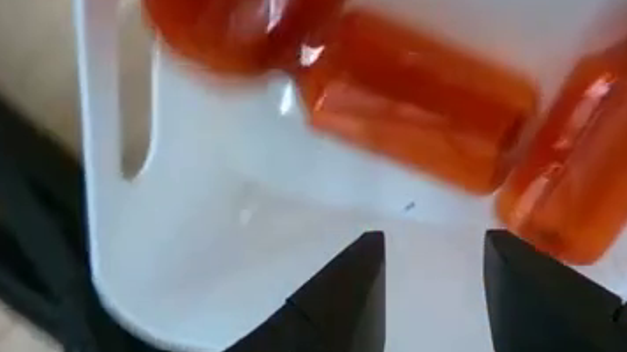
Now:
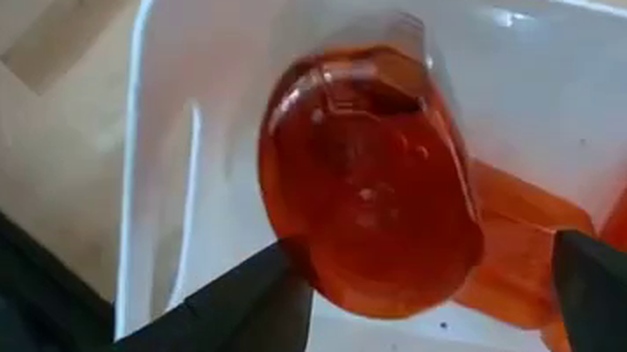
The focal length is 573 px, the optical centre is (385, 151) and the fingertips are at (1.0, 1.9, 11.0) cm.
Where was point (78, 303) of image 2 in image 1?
[70, 178]
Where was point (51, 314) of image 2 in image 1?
[51, 188]
